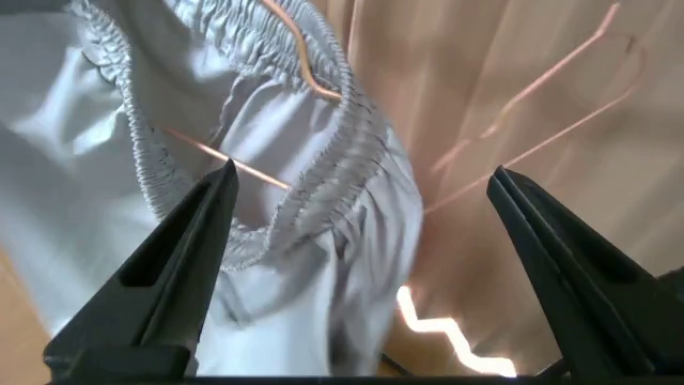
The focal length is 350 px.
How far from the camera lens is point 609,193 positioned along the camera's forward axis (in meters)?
0.536

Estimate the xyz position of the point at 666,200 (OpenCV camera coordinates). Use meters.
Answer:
(0.477, 0.012, 0.503)

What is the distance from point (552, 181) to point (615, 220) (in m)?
0.117

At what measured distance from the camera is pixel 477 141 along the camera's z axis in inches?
23.62

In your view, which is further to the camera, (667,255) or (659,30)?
(667,255)

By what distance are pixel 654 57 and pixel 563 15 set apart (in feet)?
0.374

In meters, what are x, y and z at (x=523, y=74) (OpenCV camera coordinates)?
(0.261, -0.169, 0.494)

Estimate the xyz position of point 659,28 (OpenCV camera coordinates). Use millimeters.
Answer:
(361, -185, 390)

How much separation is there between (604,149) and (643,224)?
0.503ft

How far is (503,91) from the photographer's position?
522 millimetres

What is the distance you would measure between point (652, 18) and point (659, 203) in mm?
275

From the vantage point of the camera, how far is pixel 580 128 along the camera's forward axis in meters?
0.501

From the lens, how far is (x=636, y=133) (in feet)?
1.530

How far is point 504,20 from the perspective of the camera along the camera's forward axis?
0.461m

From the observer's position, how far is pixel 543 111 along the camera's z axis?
51.2cm

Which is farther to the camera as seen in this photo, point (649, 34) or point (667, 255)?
point (667, 255)

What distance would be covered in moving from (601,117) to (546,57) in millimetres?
115

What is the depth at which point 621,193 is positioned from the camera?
52.7cm

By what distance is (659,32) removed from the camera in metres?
0.392

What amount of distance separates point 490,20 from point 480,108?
0.134m
